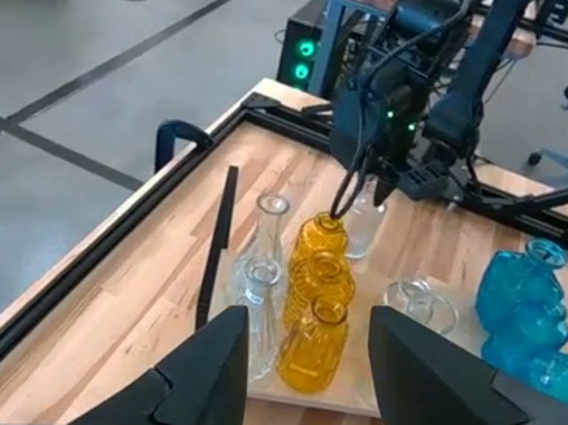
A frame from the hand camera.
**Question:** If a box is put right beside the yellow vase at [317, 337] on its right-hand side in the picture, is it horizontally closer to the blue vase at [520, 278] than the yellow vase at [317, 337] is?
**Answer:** yes

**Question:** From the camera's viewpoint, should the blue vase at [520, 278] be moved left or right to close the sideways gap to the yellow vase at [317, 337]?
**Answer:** left

